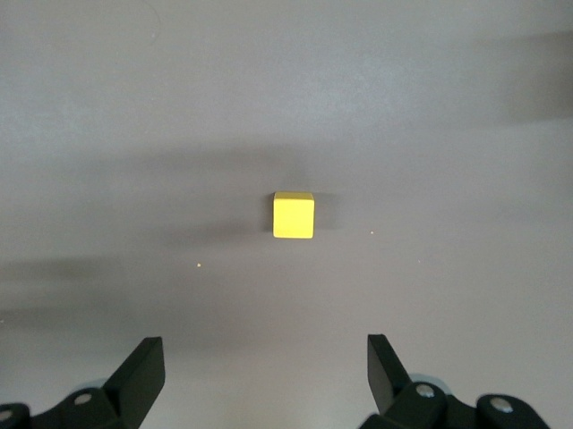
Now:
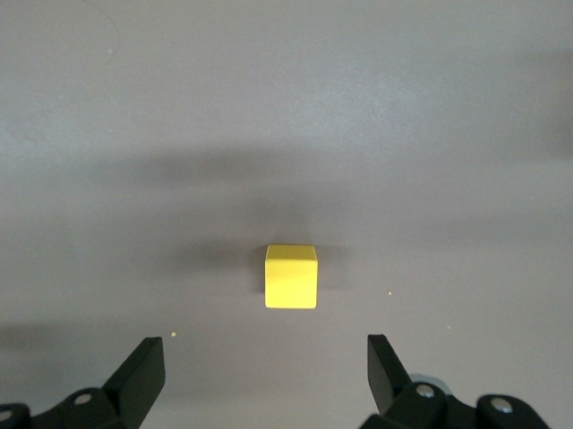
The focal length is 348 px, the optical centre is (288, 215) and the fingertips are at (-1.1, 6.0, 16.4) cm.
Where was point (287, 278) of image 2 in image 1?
[290, 213]
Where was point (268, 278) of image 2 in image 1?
[275, 213]
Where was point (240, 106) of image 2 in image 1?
[254, 80]
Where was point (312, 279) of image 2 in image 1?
[309, 214]
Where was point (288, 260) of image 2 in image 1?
[292, 199]
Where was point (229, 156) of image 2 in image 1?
[245, 121]
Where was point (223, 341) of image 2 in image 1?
[238, 269]
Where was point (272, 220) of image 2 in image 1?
[279, 172]
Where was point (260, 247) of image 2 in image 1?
[269, 194]
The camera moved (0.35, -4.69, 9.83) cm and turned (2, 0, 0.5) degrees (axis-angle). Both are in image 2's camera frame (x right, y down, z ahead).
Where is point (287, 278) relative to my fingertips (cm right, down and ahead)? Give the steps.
Match in image 1: (290, 213)
Lens distortion: small
Corrected for the turn = (290, 213) rotated by (-2, 0, -0.5) degrees = (290, 225)
Parallax in y = 225 - 278 = -53 px
Pixels from centre = 225 - 215 = 10 px
Depth = (focal length * move down - pixels from centre * move ahead) / parallax = (348 * (-4.69) - 10 * 9.83) / (-53) = (-1632.12 - 98.3) / (-53) = -1730.42 / (-53) = 32.6 cm
Right of the camera = (x - centre x) * depth / focal length = (287 - 288) * 32.6 / 348 = -0.1 cm
Down from the camera = (y - centre y) * depth / focal length = (278 - 215) * 32.6 / 348 = 5.9 cm
From the fingertips = (right, down, depth) - fingertips = (-0.1, 5.9, 32.6) - (-1.1, 6.0, 16.4) = (1.0, -0.1, 16.2) cm
Between the fingers? no
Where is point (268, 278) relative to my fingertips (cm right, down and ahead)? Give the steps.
Match in image 1: (275, 213)
Lens distortion: small
Corrected for the turn = (275, 213) rotated by (-2, 0, -0.5) degrees = (275, 225)
Parallax in y = 225 - 278 = -53 px
Pixels from centre = 225 - 215 = 10 px
Depth = (focal length * move down - pixels from centre * move ahead) / parallax = (348 * (-4.69) - 10 * 9.83) / (-53) = (-1632.12 - 98.3) / (-53) = -1730.42 / (-53) = 32.6 cm
Right of the camera = (x - centre x) * depth / focal length = (268 - 288) * 32.6 / 348 = -1.9 cm
Down from the camera = (y - centre y) * depth / focal length = (278 - 215) * 32.6 / 348 = 5.9 cm
From the fingertips = (right, down, depth) - fingertips = (-1.9, 5.9, 32.6) - (-1.1, 6.0, 16.4) = (-0.8, -0.1, 16.2) cm
Between the fingers? no
